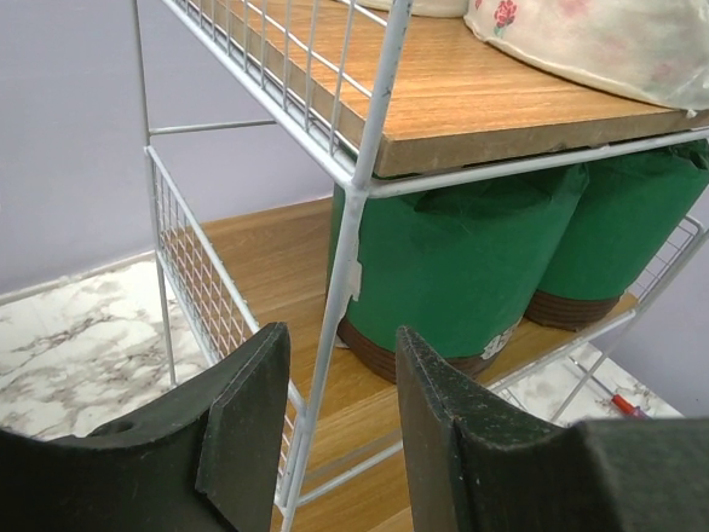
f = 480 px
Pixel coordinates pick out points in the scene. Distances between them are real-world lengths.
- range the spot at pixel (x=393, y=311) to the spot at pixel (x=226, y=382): 13.5 centimeters
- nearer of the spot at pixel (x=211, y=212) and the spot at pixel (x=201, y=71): the spot at pixel (x=201, y=71)
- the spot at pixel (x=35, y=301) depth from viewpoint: 54.9 centimeters
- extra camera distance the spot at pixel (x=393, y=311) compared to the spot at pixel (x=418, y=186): 11.4 centimeters
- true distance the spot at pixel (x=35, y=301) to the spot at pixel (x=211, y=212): 24.9 centimeters
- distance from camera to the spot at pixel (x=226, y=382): 9.7 centimeters
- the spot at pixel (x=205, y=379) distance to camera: 9.9 centimeters
